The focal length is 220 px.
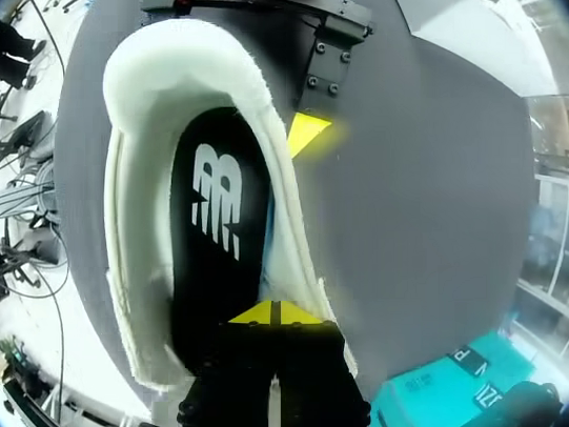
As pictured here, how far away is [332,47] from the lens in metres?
0.092

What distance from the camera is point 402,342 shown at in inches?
8.10

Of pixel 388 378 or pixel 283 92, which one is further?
pixel 388 378

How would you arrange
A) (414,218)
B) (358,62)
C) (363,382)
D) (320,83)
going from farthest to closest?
(363,382)
(414,218)
(358,62)
(320,83)

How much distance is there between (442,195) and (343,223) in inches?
4.32

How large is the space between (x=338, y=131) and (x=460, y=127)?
0.146m

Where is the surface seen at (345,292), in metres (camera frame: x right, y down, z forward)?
(0.054, 0.069, 0.181)

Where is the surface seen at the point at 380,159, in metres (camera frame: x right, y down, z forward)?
(0.076, -0.043, 0.162)

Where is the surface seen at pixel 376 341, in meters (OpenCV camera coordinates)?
(0.101, 0.138, 0.199)

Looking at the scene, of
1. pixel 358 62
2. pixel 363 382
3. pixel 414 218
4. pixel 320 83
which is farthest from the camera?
pixel 363 382

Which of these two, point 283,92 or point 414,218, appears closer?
point 283,92

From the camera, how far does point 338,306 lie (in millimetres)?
183

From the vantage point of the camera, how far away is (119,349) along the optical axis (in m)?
0.173

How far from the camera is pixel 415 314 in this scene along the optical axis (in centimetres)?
19.9

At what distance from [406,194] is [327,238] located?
80mm

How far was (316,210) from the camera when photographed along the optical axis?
0.164 meters

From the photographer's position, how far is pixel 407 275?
0.186 m

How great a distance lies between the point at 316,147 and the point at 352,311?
0.148m

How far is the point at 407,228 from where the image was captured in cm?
17.6

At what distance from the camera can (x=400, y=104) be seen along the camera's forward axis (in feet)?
0.508

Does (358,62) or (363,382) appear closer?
(358,62)

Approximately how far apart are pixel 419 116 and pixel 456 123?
0.057 meters
